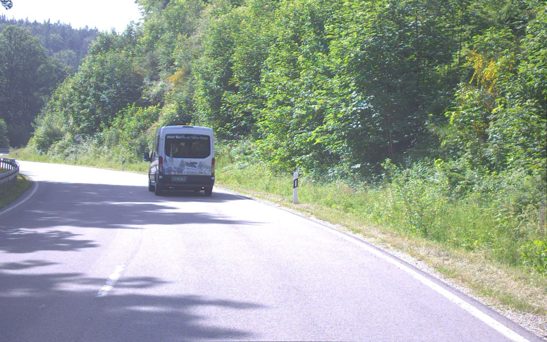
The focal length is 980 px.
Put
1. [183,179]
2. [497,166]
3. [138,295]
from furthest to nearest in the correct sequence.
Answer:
[183,179] → [497,166] → [138,295]

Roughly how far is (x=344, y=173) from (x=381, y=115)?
5.99 m

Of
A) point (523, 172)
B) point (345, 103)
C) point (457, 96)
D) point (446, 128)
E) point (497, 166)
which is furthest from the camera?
point (345, 103)

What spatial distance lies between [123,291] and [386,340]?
12.4 feet

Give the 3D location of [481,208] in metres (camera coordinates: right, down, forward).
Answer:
(4.50, 0.86, 20.92)

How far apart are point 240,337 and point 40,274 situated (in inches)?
196

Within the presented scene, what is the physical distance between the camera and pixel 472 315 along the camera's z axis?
9503mm

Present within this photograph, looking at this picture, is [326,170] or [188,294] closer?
[188,294]

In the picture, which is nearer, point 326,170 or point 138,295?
point 138,295

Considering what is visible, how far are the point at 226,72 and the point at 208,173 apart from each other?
114 ft

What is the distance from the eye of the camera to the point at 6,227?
19941 millimetres

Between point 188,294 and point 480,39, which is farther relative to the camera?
point 480,39

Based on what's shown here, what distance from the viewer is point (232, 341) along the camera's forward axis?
799 cm

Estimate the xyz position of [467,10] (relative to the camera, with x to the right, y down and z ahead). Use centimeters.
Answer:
(706, -562, 3524)

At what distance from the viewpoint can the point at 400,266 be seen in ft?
44.2

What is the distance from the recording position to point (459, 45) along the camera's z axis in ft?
115

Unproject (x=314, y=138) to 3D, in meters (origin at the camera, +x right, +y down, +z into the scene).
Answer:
(1.70, -1.14, 38.92)

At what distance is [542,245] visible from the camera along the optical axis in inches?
577

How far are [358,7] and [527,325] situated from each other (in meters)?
31.1

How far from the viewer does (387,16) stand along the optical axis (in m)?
30.9

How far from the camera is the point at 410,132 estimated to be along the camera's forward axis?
3371 centimetres

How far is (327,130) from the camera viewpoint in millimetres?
35600

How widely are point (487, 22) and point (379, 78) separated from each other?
524 centimetres
